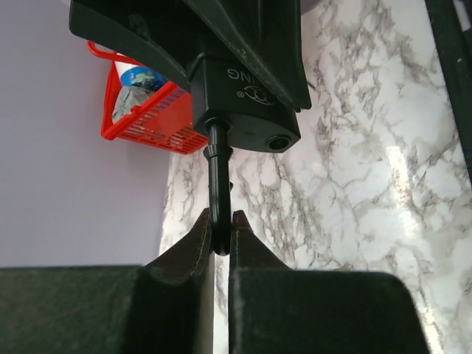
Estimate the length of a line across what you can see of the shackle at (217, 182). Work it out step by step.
Physical size ≈ 5.6 cm
Edges: (216, 254), (218, 122)
Size in the image = √((218 − 216)² + (254 − 122)²) = 132 px
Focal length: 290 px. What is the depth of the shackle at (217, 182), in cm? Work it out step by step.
Distance from the camera = focal length × physical size ÷ size in the image = 290 × 5.6 ÷ 132 = 12.3 cm
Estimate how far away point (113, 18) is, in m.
0.149
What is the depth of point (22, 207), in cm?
58.7
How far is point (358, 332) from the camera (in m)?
0.030
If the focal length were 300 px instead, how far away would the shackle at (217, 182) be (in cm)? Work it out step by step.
Distance from the camera = focal length × physical size ÷ size in the image = 300 × 5.6 ÷ 132 = 12.7 cm
